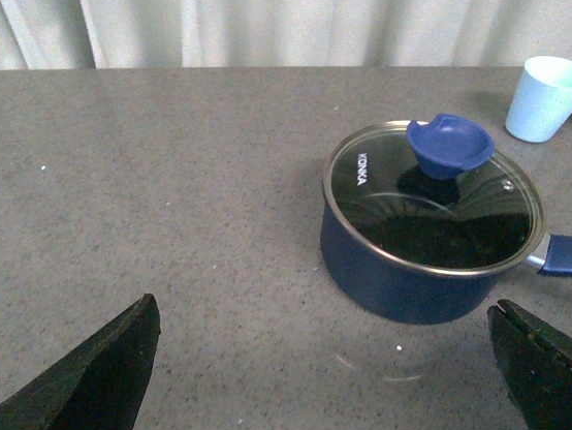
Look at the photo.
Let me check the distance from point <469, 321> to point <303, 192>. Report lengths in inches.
8.0 in
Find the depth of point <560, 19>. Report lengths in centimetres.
62.4 cm
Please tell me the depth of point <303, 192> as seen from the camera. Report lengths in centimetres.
44.3 cm
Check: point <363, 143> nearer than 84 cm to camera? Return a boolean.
true
